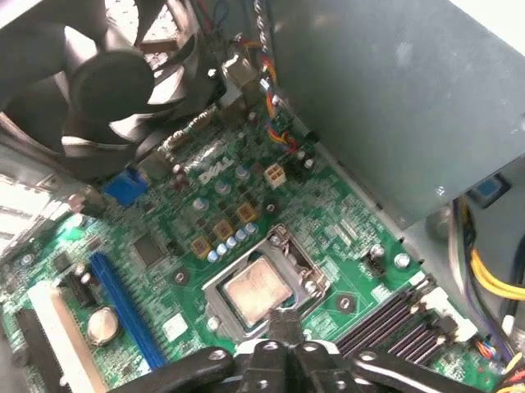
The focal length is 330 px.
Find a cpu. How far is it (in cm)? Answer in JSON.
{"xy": [256, 292], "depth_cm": 19.9}
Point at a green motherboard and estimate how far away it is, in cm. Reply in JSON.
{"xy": [345, 220], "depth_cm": 20.9}
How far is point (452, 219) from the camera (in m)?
0.19
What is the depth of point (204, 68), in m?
0.17
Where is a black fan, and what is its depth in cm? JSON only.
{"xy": [107, 74], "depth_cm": 13.0}
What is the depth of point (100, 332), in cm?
20.5
